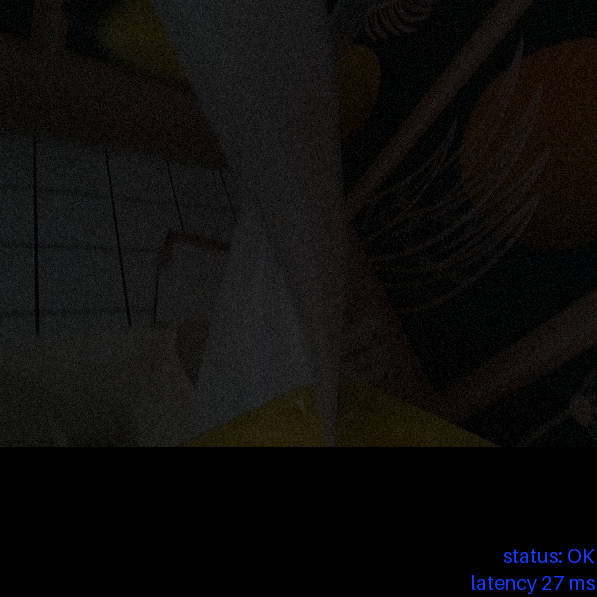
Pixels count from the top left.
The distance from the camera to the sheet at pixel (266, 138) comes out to 3.0 in.
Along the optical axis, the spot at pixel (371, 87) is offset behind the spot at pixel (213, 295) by 5.1 in.
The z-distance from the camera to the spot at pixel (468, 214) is 22.5 in.
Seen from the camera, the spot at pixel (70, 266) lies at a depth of 23.3 in.
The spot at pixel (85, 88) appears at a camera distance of 29.6 in.
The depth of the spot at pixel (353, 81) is 31.0 in.
